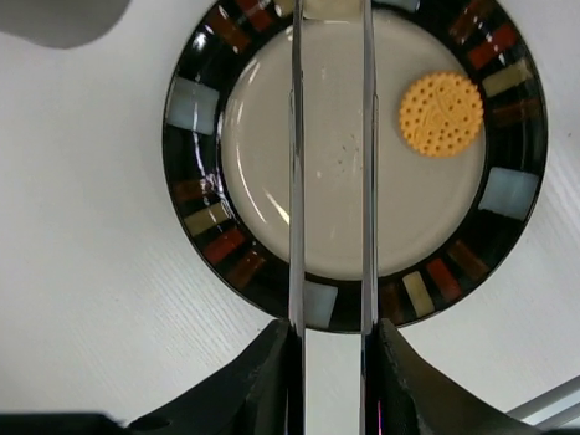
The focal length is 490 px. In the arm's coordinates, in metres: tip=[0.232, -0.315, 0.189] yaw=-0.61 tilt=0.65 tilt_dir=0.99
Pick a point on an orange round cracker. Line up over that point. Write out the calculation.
Orange round cracker: at (441, 113)
Going straight down, the gripper lands at: (340, 242)
Gap right in the picture ~ 0.058 m
Gap up in the picture ~ 0.077 m
Picture right, in the arm's axes = (cos(yaw), sin(yaw)) = (cos(-0.61), sin(-0.61)) = (0.820, -0.573)
Picture up, in the arm's axes = (-sin(yaw), cos(yaw)) = (0.573, 0.820)
Move = gap right * picture right + gap up * picture up = 0.058 * (0.820, -0.573) + 0.077 * (0.573, 0.820) = (0.092, 0.030) m
New position = tip + move = (0.232, -0.315) + (0.092, 0.030) = (0.324, -0.285) m
Distance to move = sqrt(0.092**2 + 0.030**2) = 0.097 m
Already lined up (within 0.02 m)? 0.097 >= 0.02, so no
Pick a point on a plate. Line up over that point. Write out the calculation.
Plate: at (455, 213)
Going straight down, the gripper lands at: (340, 242)
Gap right in the picture ~ 0.071 m
Gap up in the picture ~ 0.019 m
Picture right, in the arm's axes = (cos(yaw), sin(yaw)) = (cos(-0.61), sin(-0.61)) = (0.820, -0.573)
Picture up, in the arm's axes = (-sin(yaw), cos(yaw)) = (0.573, 0.820)
Move = gap right * picture right + gap up * picture up = 0.071 * (0.820, -0.573) + 0.019 * (0.573, 0.820) = (0.069, -0.025) m
New position = tip + move = (0.232, -0.315) + (0.069, -0.025) = (0.301, -0.340) m
Distance to move = sqrt(0.069**2 + (-0.025)**2) = 0.073 m
Already lined up (within 0.02 m)? 0.073 >= 0.02, so no
